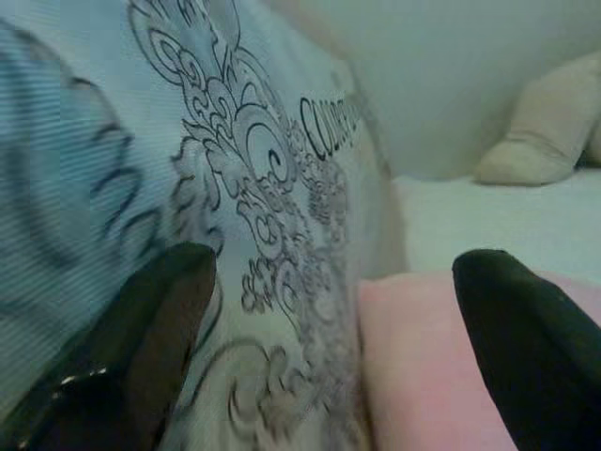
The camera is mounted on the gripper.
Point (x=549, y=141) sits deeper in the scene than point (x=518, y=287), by 81.0 centimetres.
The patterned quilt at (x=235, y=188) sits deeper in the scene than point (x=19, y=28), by 6.7 centimetres.
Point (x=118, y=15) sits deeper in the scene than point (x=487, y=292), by 2.4 centimetres.
